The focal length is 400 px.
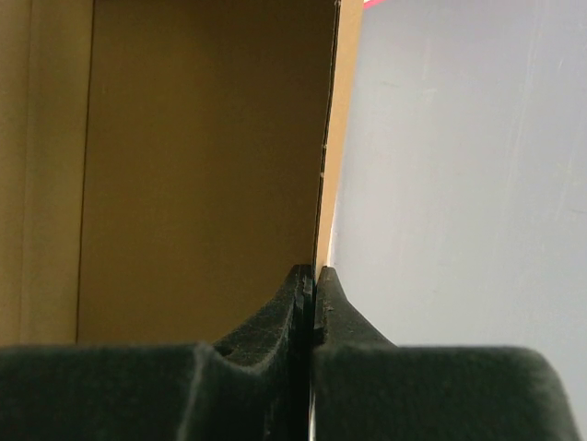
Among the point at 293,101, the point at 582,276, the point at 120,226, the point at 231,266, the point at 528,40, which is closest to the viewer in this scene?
the point at 293,101

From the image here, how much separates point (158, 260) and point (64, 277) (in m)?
0.050

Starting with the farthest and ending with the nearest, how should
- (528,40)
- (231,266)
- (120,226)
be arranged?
(528,40)
(120,226)
(231,266)

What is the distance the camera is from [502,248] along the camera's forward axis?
526 mm

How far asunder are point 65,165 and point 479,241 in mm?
506

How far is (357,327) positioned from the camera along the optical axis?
86 mm

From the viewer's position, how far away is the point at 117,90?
0.187 m

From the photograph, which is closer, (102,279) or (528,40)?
(102,279)

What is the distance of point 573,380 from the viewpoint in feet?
1.722

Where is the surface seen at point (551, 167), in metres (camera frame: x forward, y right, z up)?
(0.473, 0.324, 0.067)

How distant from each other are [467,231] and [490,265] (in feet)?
0.192

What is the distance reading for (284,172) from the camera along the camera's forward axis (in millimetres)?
158

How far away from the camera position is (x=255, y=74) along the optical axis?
0.158 meters

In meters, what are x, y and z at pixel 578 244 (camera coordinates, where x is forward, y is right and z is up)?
(0.480, 0.367, -0.031)

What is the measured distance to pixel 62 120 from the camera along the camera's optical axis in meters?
0.185

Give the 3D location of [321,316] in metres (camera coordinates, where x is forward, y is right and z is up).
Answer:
(0.094, 0.007, -0.023)

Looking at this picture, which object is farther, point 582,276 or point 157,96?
point 582,276

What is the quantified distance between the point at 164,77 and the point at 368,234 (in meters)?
0.479

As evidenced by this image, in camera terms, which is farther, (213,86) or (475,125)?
(475,125)

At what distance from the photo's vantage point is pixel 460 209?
1.769 feet

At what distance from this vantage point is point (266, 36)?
0.507 ft

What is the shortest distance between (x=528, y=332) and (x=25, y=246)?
0.593 m

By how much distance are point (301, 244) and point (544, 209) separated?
1.515 ft
